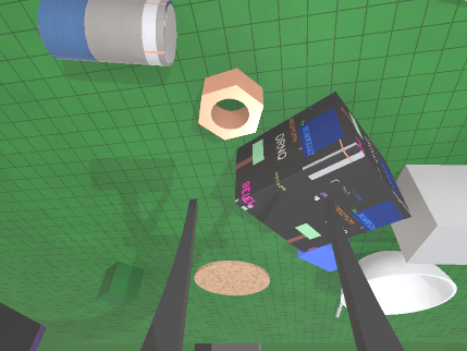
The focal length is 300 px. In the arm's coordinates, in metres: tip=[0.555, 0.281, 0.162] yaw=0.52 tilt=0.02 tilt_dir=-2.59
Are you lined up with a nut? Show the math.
Nut: pixel (228, 119)
Where the gripper would land: (256, 113)
Error right in the image ≈ -0.019 m
Error up in the image ≈ -0.013 m
Image right, in the arm's axes = (cos(yaw), sin(yaw)) = (cos(0.52), sin(0.52)) = (0.868, 0.497)
Image up, in the arm's axes = (-sin(yaw), cos(yaw)) = (-0.497, 0.868)
Move = error right × image right + error up × image up = -0.019 × (0.868, 0.497) + (-0.013) × (-0.497, 0.868) = (-0.010, -0.021) m
Target = tip + move = (0.555, 0.281) + (-0.010, -0.021) = (0.545, 0.260) m
Length of the move = √((-0.010)² + (-0.021)²) = 0.023 m
Lined up (within 0.02 m)? 0.023 ≥ 0.02, so no
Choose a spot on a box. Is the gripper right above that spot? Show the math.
Box: pixel (316, 172)
Where the gripper would land: (256, 113)
Error right in the image ≈ 0.034 m
Error up in the image ≈ -0.019 m
Image right, in the arm's axes = (cos(yaw), sin(yaw)) = (cos(0.52), sin(0.52)) = (0.868, 0.497)
Image up, in the arm's axes = (-sin(yaw), cos(yaw)) = (-0.497, 0.868)
Move = error right × image right + error up × image up = 0.034 × (0.868, 0.497) + (-0.019) × (-0.497, 0.868) = (0.039, 0.000) m
Target = tip + move = (0.555, 0.281) + (0.039, 0.000) = (0.594, 0.281) m
Length of the move = √(0.039² + 0.000²) = 0.039 m
Lined up (within 0.02 m)? 0.039 ≥ 0.02, so no
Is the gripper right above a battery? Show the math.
Battery: pixel (108, 28)
Where the gripper would land: (256, 113)
Error right in the image ≈ -0.074 m
Error up in the image ≈ 0.058 m
Image right, in the arm's axes = (cos(yaw), sin(yaw)) = (cos(0.52), sin(0.52)) = (0.868, 0.497)
Image up, in the arm's axes = (-sin(yaw), cos(yaw)) = (-0.497, 0.868)
Move = error right × image right + error up × image up = -0.074 × (0.868, 0.497) + 0.058 × (-0.497, 0.868) = (-0.093, 0.014) m
Target = tip + move = (0.555, 0.281) + (-0.093, 0.014) = (0.462, 0.295) m
Length of the move = √((-0.093)² + 0.014²) = 0.094 m
Lined up (within 0.02 m)? 0.094 ≥ 0.02, so no
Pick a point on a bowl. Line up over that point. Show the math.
Bowl: pixel (404, 287)
Where the gripper would land: (256, 113)
Error right in the image ≈ 0.190 m
Error up in the image ≈ -0.269 m
Image right, in the arm's axes = (cos(yaw), sin(yaw)) = (cos(0.52), sin(0.52)) = (0.868, 0.497)
Image up, in the arm's axes = (-sin(yaw), cos(yaw)) = (-0.497, 0.868)
Move = error right × image right + error up × image up = 0.190 × (0.868, 0.497) + (-0.269) × (-0.497, 0.868) = (0.299, -0.139) m
Target = tip + move = (0.555, 0.281) + (0.299, -0.139) = (0.854, 0.142) m
Length of the move = √(0.299² + (-0.139)²) = 0.330 m
Lined up before moving (within 0.02 m)? 0.330 ≥ 0.02, so no
